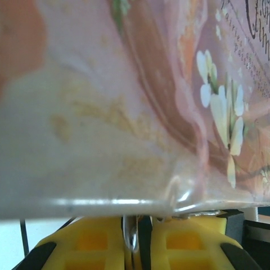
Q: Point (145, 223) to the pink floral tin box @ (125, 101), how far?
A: 1.6 in
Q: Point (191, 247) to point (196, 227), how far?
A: 0.2 in
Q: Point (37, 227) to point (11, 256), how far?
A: 0.9 in
